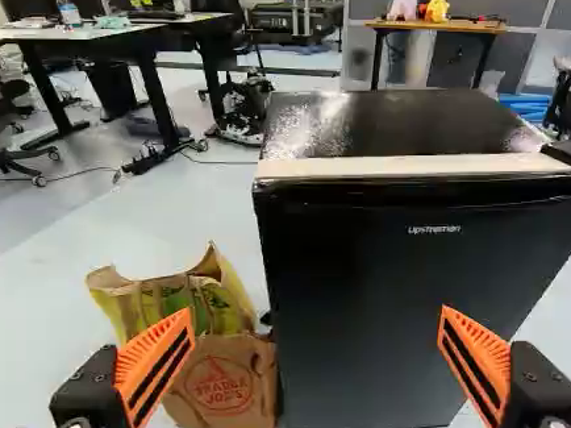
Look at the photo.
* **camera-to-white-topped desk at <130, 29> distance:** 5 ft.
* **camera-to-bottle at <70, 11> distance:** 6 ft.
* **camera-to-wooden-topped table at <458, 25> distance:** 8 ft.
* **camera-to-surface at <136, 310> distance:** 3 ft.
